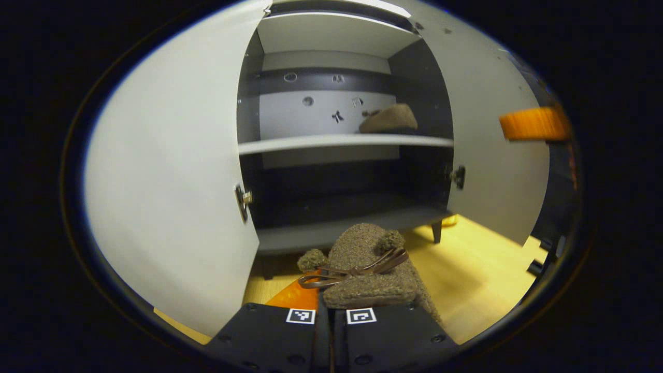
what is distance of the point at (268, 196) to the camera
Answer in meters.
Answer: The camera is 0.515 m from the point at (268, 196).
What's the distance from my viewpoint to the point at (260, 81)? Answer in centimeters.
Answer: 41.2 cm from the camera.
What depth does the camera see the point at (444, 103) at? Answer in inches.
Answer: About 11.9 in from the camera.
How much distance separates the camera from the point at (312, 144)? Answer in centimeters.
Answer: About 26.1 cm.
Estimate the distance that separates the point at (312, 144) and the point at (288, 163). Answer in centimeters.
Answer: About 27.6 cm apart.
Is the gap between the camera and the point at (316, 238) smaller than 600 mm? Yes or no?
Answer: Yes.
